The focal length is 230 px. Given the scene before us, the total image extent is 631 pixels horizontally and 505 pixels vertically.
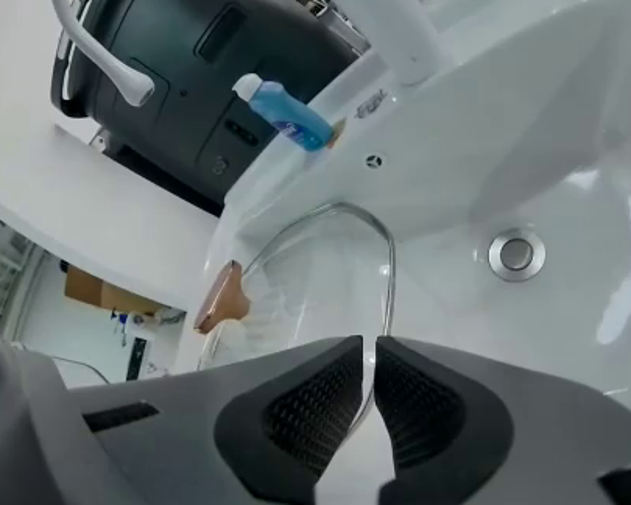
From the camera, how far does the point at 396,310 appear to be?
0.263m

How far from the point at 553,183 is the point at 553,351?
0.547 feet

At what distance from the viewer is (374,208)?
0.900ft

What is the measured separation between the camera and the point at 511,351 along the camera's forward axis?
16.6 cm

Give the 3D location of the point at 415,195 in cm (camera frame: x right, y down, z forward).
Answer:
(11.1, -6.3, 24.1)

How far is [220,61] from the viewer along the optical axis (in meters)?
0.387

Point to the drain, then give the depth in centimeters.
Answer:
(516, 253), 18.3 centimeters

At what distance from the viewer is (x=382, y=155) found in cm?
21.6

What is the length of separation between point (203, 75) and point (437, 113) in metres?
0.487

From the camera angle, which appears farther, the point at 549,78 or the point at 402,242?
the point at 402,242

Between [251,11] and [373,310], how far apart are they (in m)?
0.569

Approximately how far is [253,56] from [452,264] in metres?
0.521

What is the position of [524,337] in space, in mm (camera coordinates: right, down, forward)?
(185, 88, 160)

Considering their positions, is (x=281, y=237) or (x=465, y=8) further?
(x=281, y=237)

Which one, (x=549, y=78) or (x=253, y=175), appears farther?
(x=253, y=175)

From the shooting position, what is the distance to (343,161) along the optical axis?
0.781 feet

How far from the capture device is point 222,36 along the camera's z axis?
352mm

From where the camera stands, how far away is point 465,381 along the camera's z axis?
0.205 ft

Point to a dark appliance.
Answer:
(184,33)
